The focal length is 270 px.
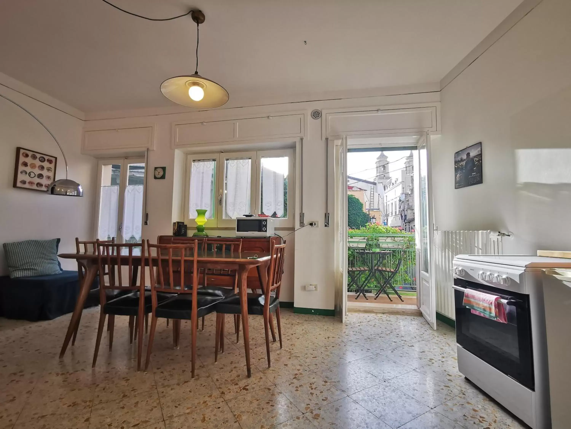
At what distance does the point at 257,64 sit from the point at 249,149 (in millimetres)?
1205

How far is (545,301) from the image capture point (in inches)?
51.4

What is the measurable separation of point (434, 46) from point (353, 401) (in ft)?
10.2

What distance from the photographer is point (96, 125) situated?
4.19 metres

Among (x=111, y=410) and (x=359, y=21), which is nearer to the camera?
(x=111, y=410)

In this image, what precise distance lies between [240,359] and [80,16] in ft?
10.4

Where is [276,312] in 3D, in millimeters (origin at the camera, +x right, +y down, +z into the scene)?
(-75, 852, 2314)

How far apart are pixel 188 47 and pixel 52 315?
10.7 ft

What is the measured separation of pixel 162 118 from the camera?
3988 millimetres

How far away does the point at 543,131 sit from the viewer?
1.91 m

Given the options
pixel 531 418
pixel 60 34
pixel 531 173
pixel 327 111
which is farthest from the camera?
pixel 327 111

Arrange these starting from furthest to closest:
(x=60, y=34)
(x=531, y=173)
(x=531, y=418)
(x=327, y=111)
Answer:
(x=327, y=111)
(x=60, y=34)
(x=531, y=173)
(x=531, y=418)

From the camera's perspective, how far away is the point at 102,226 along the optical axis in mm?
4352

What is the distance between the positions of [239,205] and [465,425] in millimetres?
3225

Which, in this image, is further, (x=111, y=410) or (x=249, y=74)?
(x=249, y=74)

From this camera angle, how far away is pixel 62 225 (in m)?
3.93

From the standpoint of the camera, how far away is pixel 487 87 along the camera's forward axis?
2471mm

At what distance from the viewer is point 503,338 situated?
147 centimetres

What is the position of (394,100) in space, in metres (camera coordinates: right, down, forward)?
(1.36, -1.41, 3.31)

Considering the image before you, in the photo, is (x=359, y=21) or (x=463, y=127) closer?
(x=359, y=21)

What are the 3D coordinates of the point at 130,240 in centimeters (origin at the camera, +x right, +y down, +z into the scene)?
(-244, 41, 419)

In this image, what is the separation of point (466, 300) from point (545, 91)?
160 cm

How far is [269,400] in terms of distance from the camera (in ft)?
5.14
